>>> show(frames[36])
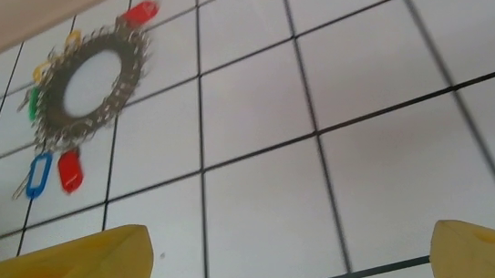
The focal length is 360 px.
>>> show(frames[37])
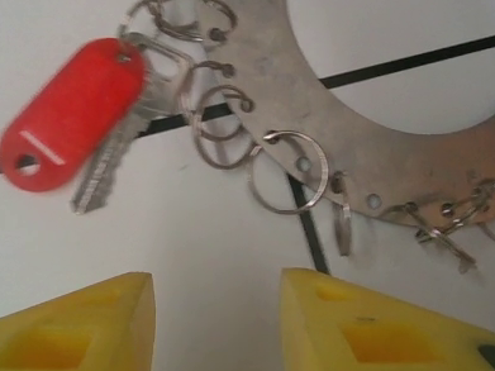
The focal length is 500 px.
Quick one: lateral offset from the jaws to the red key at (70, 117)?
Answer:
left: 3.9 centimetres
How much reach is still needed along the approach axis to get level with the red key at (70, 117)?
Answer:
5.1 centimetres
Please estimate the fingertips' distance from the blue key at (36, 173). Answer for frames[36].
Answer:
38.2 centimetres
